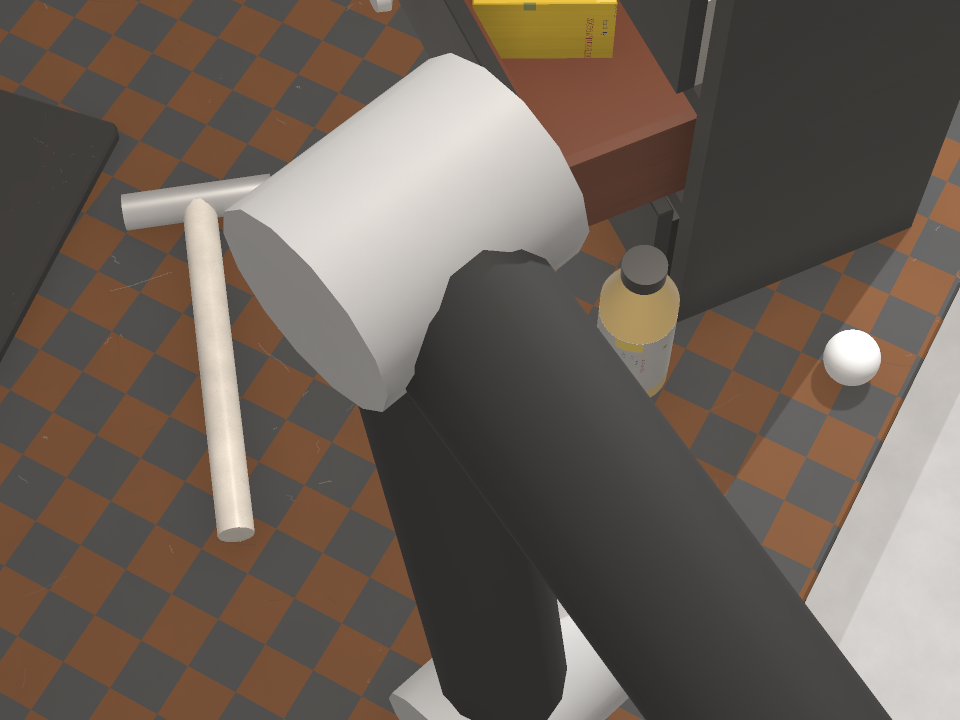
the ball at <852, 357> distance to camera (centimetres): 128
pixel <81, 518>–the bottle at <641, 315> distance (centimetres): 41
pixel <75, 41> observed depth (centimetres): 146
